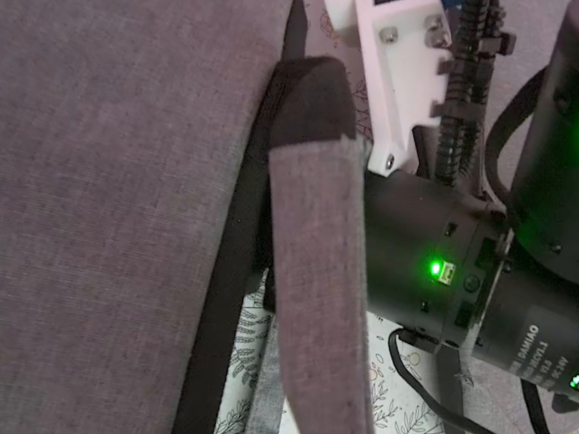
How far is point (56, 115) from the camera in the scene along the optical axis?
4.70 inches

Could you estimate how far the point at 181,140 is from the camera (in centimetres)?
12.3

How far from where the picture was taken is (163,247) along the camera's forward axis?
116 mm

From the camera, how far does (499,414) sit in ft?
0.797

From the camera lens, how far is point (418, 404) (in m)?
0.283

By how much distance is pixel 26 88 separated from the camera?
0.154 m

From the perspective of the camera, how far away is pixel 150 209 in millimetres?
118
